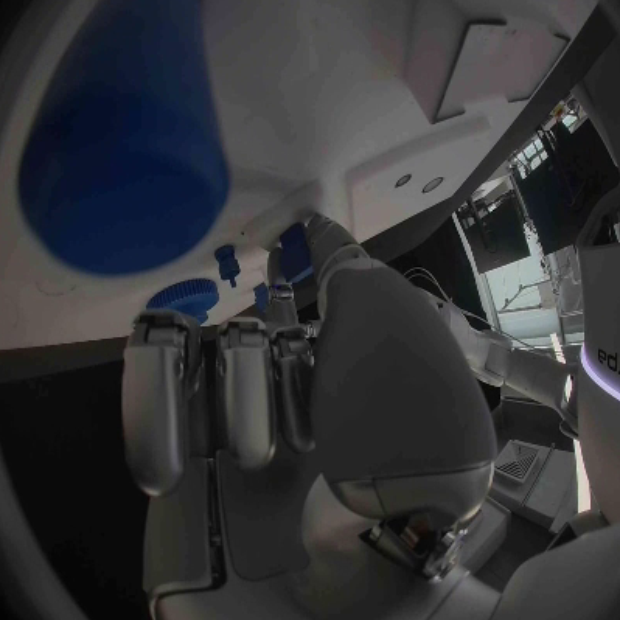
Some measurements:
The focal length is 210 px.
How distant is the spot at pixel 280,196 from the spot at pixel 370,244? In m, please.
0.227 m
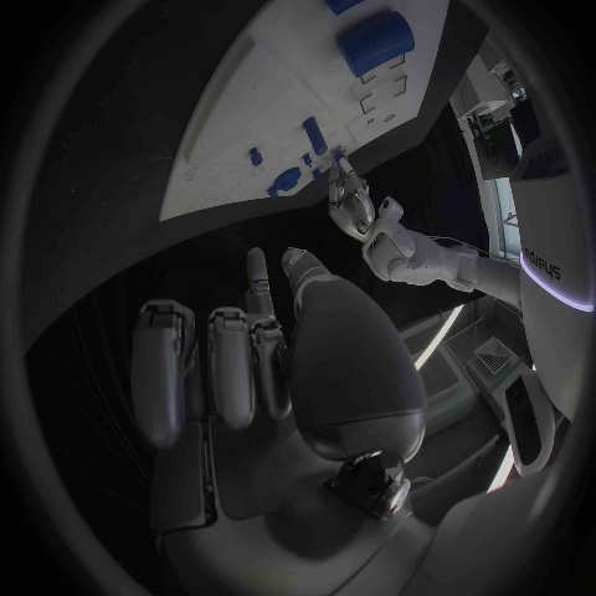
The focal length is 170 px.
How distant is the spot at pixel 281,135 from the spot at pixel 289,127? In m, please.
0.014 m
